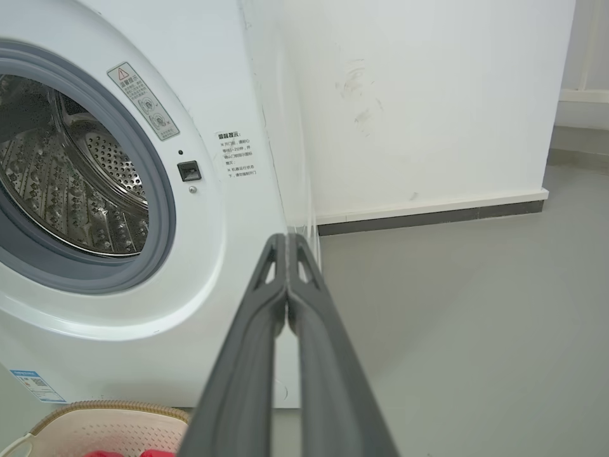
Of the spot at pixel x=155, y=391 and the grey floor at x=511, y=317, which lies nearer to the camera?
The spot at pixel x=155, y=391, it seems.

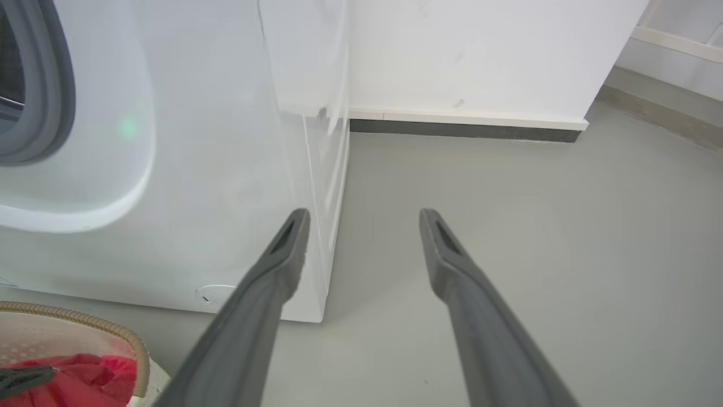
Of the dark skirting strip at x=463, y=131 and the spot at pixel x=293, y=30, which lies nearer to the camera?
The spot at pixel x=293, y=30, it seems.

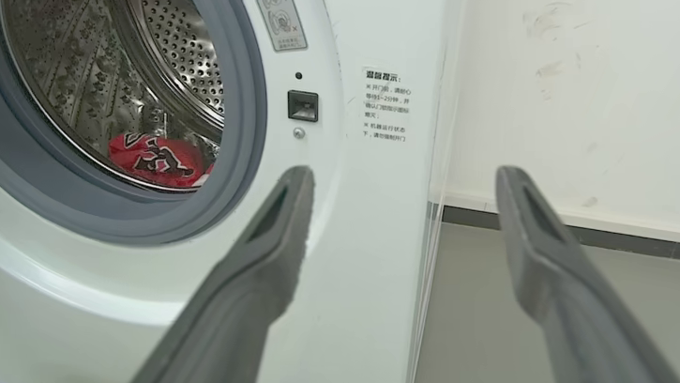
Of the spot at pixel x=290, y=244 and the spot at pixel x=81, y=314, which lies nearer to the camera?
The spot at pixel x=290, y=244, it seems.

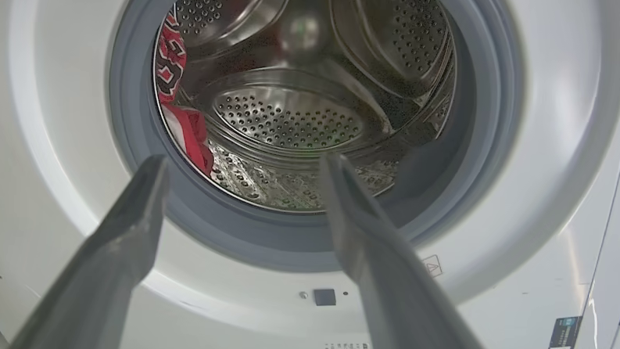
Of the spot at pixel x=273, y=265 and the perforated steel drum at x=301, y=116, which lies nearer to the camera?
The spot at pixel x=273, y=265, it seems.

